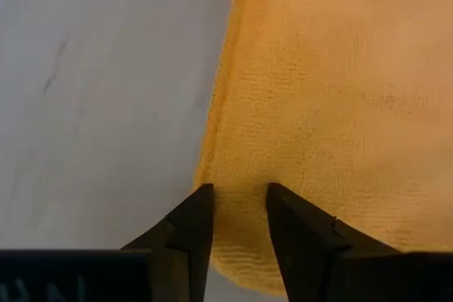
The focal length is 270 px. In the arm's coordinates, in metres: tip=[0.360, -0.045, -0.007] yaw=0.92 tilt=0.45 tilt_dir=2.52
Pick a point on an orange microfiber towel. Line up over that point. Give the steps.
Orange microfiber towel: pixel (345, 116)
Where the gripper would land: (239, 200)
Offset right in the picture ≈ 0.044 m
Offset up in the picture ≈ 0.033 m
Picture right, in the arm's axes = (cos(yaw), sin(yaw)) = (cos(0.92), sin(0.92)) = (0.606, 0.796)
Picture up, in the arm's axes = (-sin(yaw), cos(yaw)) = (-0.796, 0.606)
Move = offset right · picture right + offset up · picture up = 0.044 · (0.606, 0.796) + 0.033 · (-0.796, 0.606) = (0.000, 0.055) m
Goal = tip + move = (0.360, -0.045) + (0.000, 0.055) = (0.360, 0.010) m
Distance to move = √(0.000² + 0.055²) = 0.055 m
Lined up before moving (within 0.02 m)? 0.055 ≥ 0.02, so no
